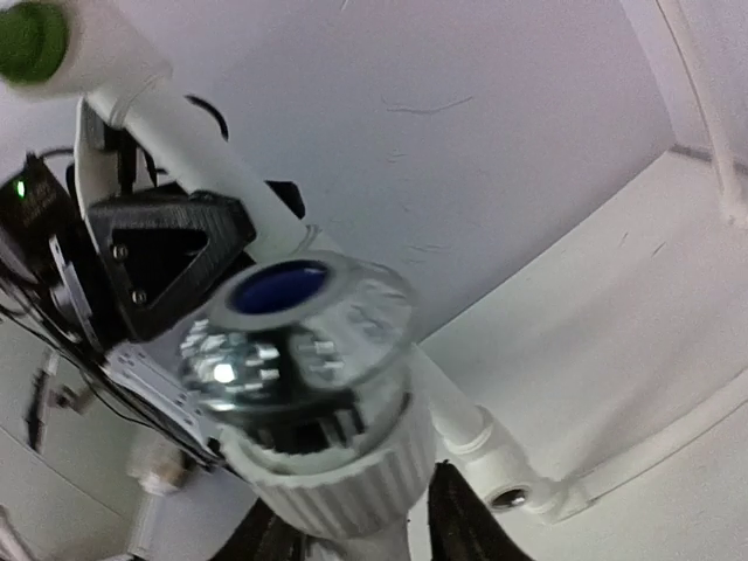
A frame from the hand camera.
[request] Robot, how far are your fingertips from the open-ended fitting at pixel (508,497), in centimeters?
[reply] approximately 16.6 centimeters
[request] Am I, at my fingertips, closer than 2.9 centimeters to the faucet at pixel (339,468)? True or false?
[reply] false
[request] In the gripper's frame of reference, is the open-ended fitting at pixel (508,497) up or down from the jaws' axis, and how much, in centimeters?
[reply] down 12.4 centimeters
